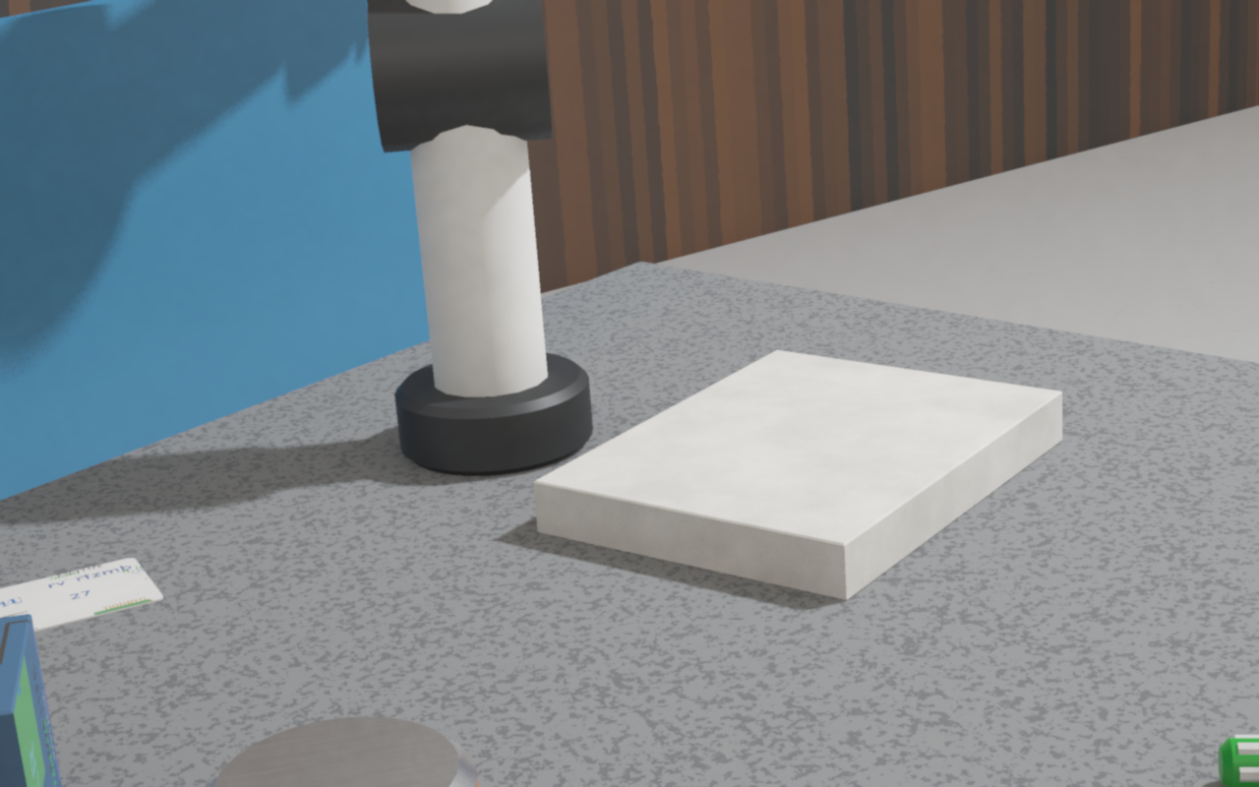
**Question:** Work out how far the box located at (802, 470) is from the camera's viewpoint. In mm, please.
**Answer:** 930 mm

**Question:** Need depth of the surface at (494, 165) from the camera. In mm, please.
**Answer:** 993 mm

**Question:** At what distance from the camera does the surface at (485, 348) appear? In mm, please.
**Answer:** 1019 mm

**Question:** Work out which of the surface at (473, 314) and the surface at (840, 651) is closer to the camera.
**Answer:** The surface at (840, 651)

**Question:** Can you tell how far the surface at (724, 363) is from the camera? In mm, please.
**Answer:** 1162 mm

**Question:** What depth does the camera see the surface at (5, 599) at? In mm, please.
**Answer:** 920 mm

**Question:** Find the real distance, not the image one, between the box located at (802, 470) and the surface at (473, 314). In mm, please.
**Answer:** 187 mm

